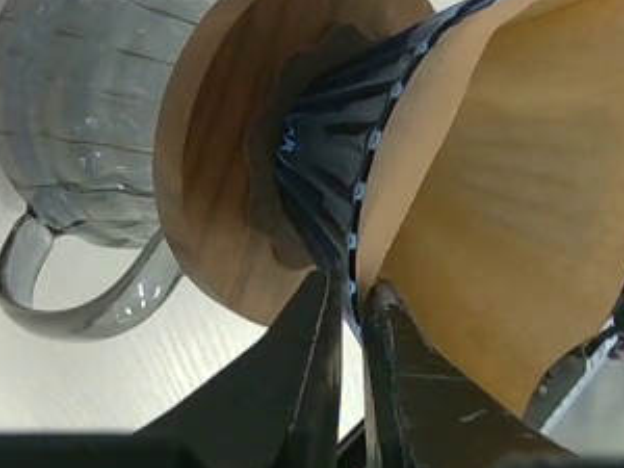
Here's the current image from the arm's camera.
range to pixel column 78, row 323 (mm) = 220
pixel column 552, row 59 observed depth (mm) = 179
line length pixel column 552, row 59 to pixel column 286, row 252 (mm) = 80
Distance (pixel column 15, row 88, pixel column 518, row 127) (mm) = 141
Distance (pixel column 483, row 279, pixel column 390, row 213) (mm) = 58
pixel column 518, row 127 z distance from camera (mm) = 192
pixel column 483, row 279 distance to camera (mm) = 192
